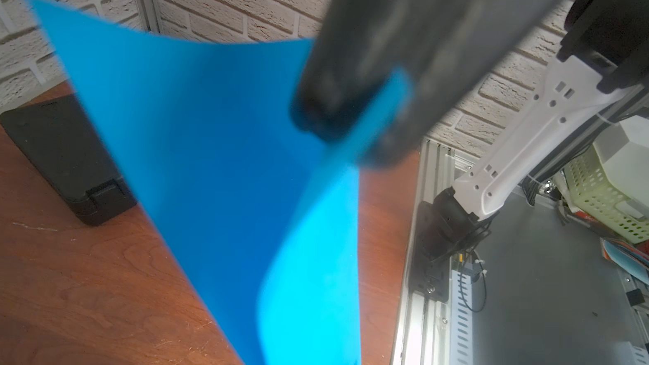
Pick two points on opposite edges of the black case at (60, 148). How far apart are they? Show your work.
True size ≈ 19.9 cm
Edge pixels: (34, 103), (103, 222)
Size in the image = sqrt((103 - 34)^2 + (222 - 103)^2) = 138 px
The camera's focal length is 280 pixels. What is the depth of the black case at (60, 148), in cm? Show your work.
Distance from the camera = focal length * true size / size in the image = 280 * 19.9 / 138 = 40.4 cm
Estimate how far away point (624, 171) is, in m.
0.61
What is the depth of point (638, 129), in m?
0.61
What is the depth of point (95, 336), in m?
0.33
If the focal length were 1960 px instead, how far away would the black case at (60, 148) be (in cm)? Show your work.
Distance from the camera = focal length * true size / size in the image = 1960 * 19.9 / 138 = 282.6 cm
